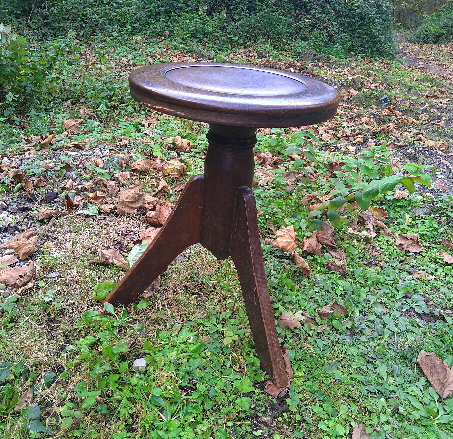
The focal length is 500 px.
the brown fallen leaf at <289, 373> distance to camera - 33.1 inches
the circular seat top at <234, 95> distance from viewpoint - 27.3 inches
deeper of the point at <1, 261> and the point at <43, 354> - the point at <1, 261>
